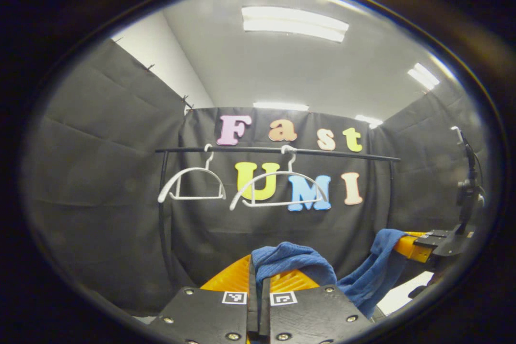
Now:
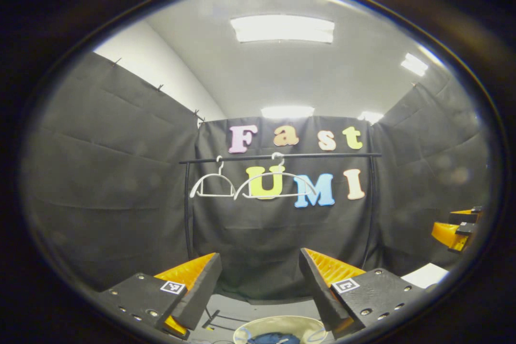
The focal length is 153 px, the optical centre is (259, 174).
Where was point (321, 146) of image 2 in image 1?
[320, 145]
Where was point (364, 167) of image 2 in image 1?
[363, 171]
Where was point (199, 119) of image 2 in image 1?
[187, 105]
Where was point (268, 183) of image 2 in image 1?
[260, 183]
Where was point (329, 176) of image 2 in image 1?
[327, 179]
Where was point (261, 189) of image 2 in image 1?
[252, 189]
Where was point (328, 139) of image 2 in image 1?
[328, 138]
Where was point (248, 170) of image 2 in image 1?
[238, 165]
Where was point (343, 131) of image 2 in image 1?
[344, 132]
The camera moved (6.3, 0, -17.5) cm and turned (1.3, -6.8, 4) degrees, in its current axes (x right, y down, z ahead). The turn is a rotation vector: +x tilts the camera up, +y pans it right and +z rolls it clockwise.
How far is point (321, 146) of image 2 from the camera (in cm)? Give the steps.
In image 1: (320, 145)
Lens distortion: too large to triangulate
Depth ≈ 125.8 cm
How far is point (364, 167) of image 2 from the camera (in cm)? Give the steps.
In image 1: (363, 171)
Lens distortion: too large to triangulate
Depth ≈ 110.1 cm
